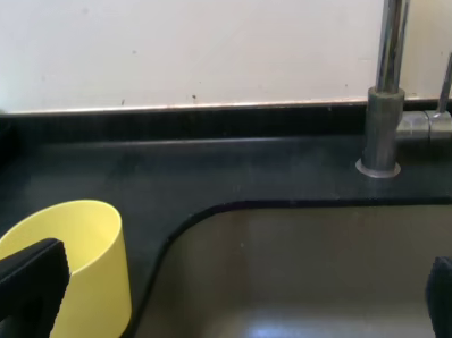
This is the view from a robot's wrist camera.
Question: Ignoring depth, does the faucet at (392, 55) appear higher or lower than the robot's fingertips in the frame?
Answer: higher

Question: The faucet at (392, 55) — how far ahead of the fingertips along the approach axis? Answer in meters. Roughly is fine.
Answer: 0.29 meters

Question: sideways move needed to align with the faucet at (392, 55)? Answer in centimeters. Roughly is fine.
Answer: right 14 centimeters

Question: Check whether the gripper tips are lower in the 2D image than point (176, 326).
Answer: no

